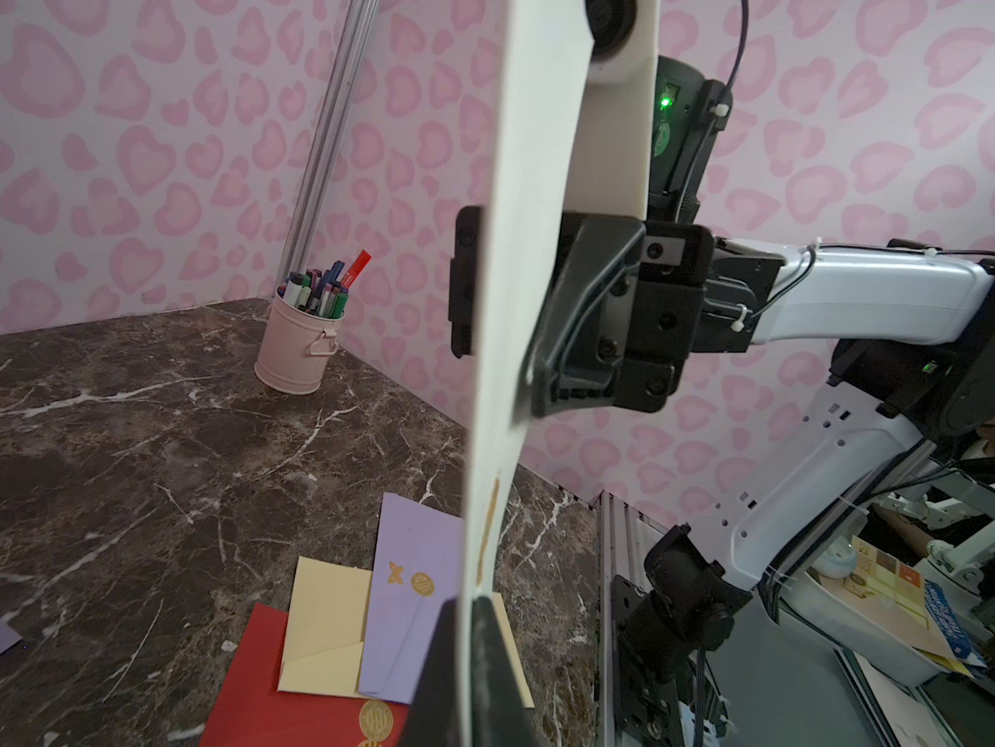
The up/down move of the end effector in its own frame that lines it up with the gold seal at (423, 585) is 28 centimeters down.
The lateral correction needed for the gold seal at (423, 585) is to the left.
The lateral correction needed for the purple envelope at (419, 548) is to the left.
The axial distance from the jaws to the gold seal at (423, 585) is 23 centimeters.
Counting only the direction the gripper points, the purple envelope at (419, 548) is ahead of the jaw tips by 28 centimeters.
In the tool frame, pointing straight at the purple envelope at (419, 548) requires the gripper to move down.
